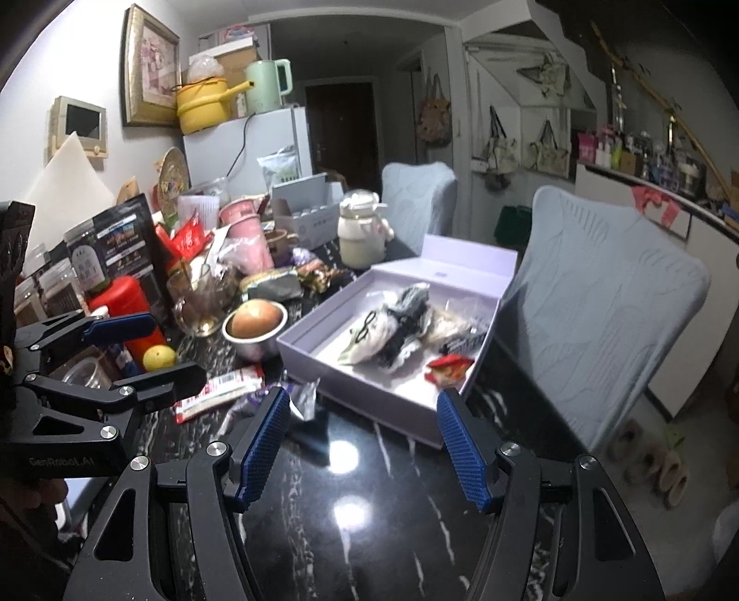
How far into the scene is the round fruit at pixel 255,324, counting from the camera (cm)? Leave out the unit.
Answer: 35.2
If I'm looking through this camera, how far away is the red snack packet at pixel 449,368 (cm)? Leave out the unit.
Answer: 28.2
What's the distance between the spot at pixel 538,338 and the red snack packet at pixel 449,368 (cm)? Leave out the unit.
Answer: 36.5
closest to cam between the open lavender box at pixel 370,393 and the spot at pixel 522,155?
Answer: open lavender box at pixel 370,393
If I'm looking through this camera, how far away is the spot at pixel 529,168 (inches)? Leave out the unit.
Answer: 71.2
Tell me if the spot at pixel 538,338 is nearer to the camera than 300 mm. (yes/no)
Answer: no
